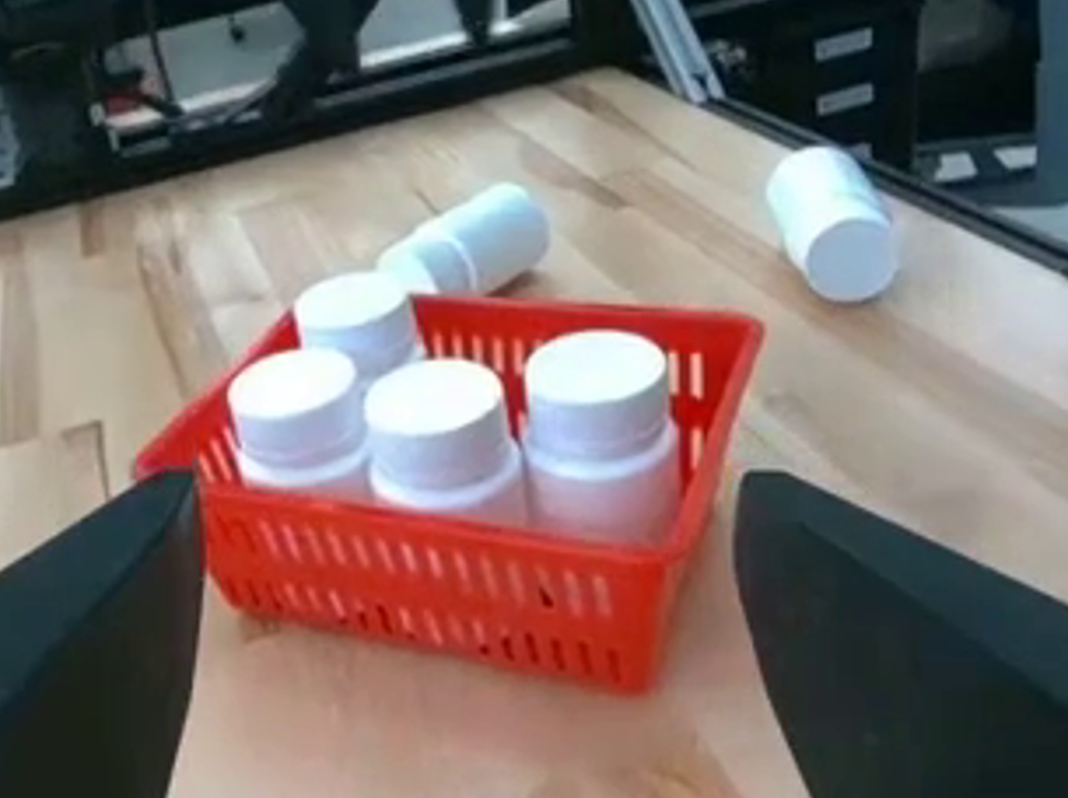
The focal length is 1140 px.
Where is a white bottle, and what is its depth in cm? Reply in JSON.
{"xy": [597, 376], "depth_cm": 28.3}
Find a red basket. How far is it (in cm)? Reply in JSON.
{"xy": [551, 607], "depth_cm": 27.2}
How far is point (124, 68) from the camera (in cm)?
72.8
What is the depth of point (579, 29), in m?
0.744
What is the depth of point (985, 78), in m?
1.448
